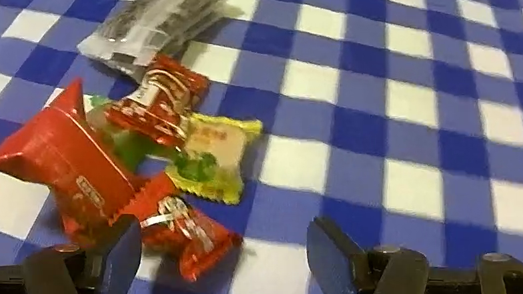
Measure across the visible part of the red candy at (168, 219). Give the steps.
Physical size ~ 3.8 cm
Edges: (137, 193), (218, 261)
Apparent size = sqrt((218 - 137)**2 + (261 - 193)**2) = 106 px
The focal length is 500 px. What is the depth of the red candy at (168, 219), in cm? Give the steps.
Depth = focal length * physical size / apparent size = 500 * 3.8 / 106 = 17.9 cm
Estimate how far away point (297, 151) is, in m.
0.222
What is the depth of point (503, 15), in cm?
31.6
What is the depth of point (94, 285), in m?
0.087
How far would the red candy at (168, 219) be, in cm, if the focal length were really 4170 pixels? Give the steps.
Depth = focal length * physical size / apparent size = 4170 * 3.8 / 106 = 149.5 cm
